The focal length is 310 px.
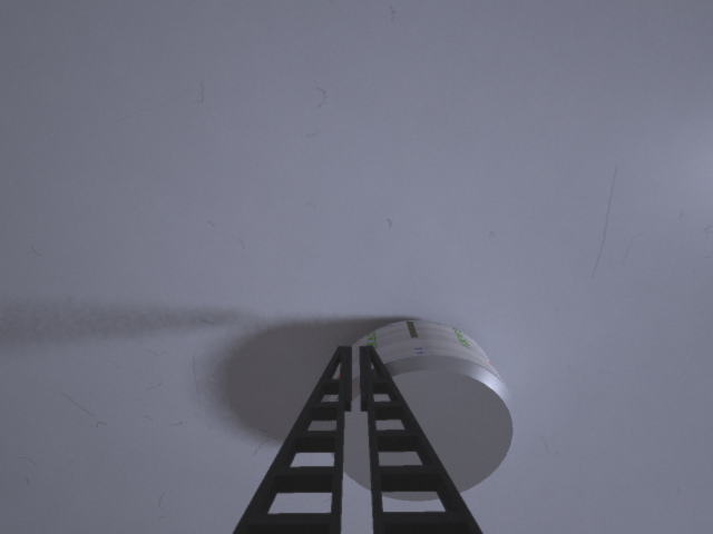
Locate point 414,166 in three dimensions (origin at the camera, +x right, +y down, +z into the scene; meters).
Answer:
(0.024, -0.042, 0.128)

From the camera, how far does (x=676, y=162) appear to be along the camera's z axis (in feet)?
0.42

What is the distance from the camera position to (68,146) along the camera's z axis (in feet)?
0.41

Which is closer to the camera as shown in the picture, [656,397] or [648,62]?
[648,62]

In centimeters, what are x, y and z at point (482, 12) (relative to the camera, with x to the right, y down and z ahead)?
(4.5, -9.0, 10.9)

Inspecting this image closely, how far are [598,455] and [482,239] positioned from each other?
16.3cm

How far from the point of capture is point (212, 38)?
112mm

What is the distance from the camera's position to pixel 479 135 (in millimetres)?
124

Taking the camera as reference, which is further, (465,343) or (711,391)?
(711,391)

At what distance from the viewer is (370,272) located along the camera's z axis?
0.472 feet

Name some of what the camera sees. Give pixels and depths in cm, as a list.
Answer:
- can [439,401]: 12.6 cm

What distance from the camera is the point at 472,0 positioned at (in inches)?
4.26

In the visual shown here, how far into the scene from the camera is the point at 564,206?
0.13 meters

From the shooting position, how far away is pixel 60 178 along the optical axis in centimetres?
12.8

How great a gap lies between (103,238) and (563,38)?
202 mm

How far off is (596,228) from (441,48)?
0.332 ft

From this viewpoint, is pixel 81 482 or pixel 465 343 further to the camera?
pixel 81 482

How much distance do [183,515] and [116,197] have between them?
0.21m
